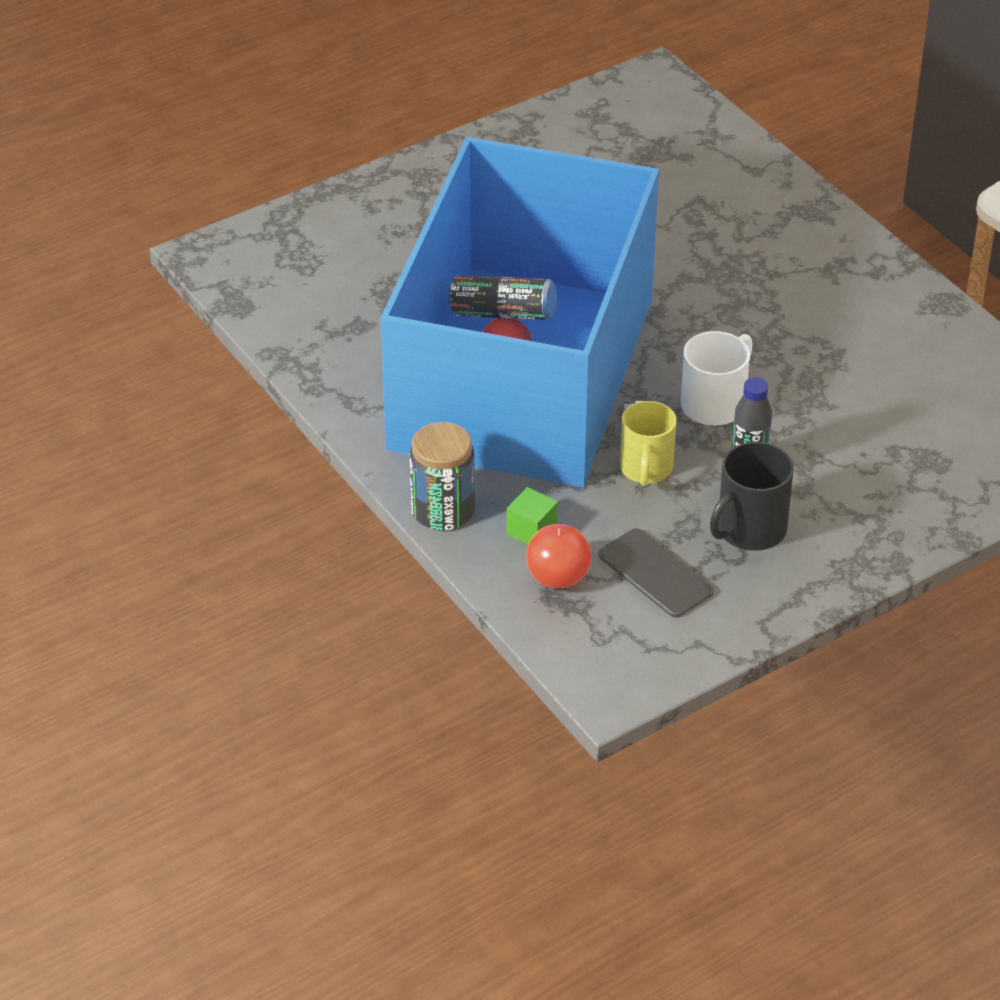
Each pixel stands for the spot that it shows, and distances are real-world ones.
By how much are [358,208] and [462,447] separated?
646 mm

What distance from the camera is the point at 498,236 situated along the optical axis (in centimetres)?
359.4

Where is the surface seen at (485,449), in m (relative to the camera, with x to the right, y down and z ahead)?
(-0.018, -0.063, 3.345)

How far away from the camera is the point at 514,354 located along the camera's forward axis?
3221 mm

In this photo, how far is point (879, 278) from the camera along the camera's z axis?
3.638 meters

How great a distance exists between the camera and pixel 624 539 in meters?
3.267

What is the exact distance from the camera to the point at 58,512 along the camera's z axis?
4.349 meters

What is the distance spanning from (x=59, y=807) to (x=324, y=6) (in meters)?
2.093

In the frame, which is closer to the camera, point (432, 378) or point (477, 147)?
point (432, 378)

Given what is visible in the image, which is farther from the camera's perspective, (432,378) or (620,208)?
(620,208)

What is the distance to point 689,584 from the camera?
10.540 feet

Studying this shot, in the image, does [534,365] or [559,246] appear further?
[559,246]

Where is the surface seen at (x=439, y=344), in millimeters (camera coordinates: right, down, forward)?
(-74, -189, 3243)

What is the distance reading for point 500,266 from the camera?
362.9 centimetres

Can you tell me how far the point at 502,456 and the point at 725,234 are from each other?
571mm

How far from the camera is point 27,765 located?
13.011 ft

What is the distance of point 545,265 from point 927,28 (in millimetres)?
1353

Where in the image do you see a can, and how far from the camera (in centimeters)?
(502, 297), 342.9 centimeters

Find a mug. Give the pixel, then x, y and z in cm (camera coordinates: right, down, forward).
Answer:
(714, 376), at (27.1, -15.6, 336.8)
